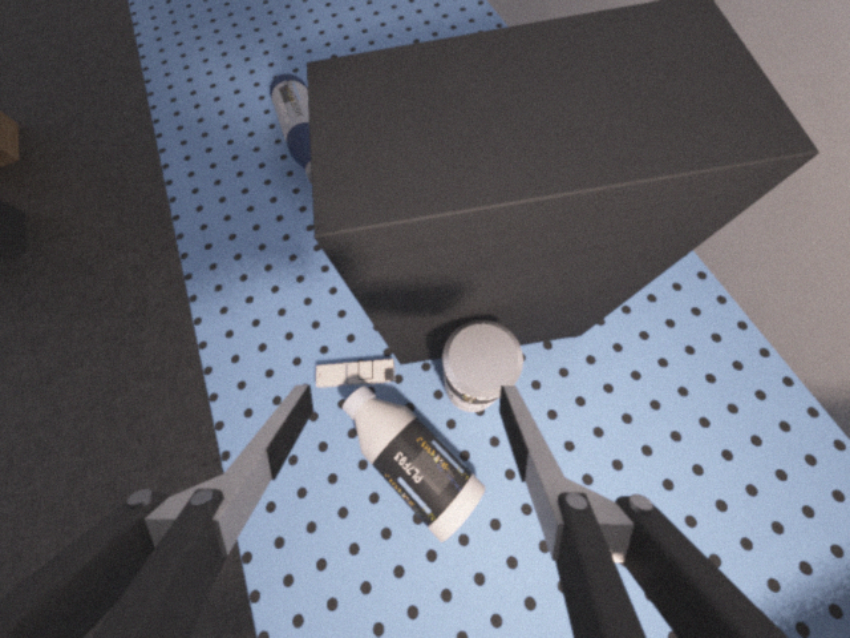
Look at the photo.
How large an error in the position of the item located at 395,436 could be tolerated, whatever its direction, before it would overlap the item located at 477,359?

Around 3.3 cm

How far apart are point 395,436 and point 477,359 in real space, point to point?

Around 11.1 cm

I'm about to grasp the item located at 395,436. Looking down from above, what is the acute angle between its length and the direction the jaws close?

Around 44 degrees

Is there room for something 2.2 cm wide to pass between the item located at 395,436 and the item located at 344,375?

No

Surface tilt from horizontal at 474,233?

Around 90 degrees

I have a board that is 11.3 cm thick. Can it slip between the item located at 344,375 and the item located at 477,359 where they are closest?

No

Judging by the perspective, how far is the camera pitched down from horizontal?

Around 70 degrees

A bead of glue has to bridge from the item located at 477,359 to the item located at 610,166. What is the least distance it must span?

Around 0.6 cm

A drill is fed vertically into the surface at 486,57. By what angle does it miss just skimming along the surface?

Around 90 degrees

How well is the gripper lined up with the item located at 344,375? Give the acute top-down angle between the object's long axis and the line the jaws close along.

Around 4 degrees

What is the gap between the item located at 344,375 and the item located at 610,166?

Around 0.6 cm

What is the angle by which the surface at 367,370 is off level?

Around 0 degrees

